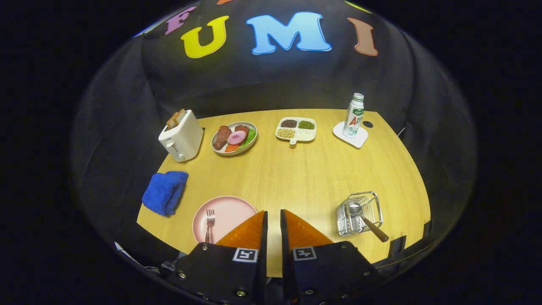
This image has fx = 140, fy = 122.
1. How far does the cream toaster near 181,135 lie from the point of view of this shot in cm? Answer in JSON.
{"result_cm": 41.6}
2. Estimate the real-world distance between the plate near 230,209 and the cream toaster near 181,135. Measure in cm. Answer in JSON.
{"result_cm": 35.0}
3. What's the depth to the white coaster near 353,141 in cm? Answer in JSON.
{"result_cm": 46.8}
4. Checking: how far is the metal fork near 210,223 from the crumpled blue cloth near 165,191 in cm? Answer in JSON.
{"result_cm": 19.5}
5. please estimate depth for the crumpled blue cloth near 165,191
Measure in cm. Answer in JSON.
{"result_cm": 31.8}
